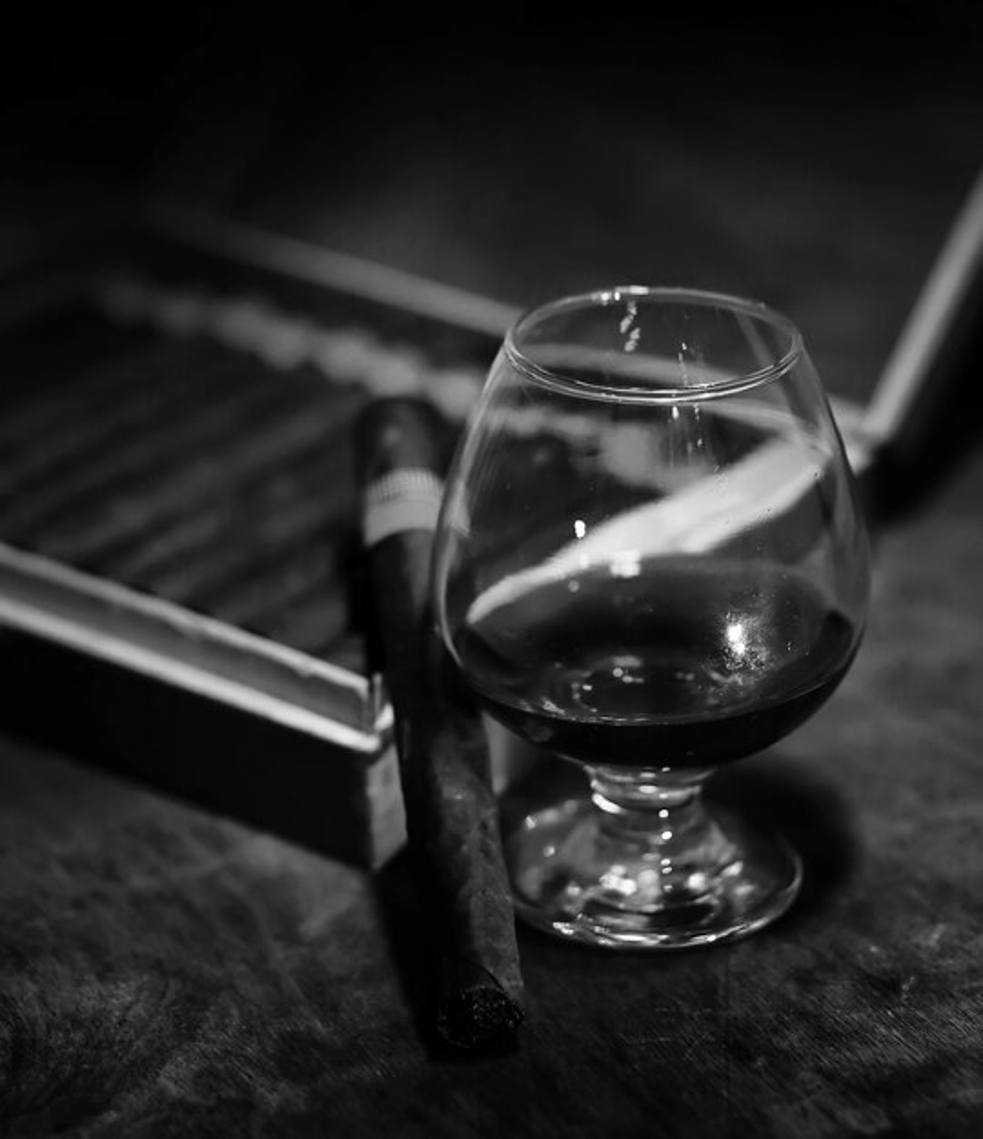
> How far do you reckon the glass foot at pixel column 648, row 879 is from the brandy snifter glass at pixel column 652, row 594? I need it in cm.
5.6 centimetres
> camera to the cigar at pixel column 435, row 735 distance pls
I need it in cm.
50.6 centimetres
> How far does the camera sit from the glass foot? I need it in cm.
51.9 centimetres
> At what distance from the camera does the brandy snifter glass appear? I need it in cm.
52.7 centimetres
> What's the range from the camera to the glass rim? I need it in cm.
48.2 centimetres
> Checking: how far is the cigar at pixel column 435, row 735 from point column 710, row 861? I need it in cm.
6.3 centimetres
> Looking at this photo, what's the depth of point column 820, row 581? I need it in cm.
50.6 centimetres
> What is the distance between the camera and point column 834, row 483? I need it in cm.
50.8 centimetres
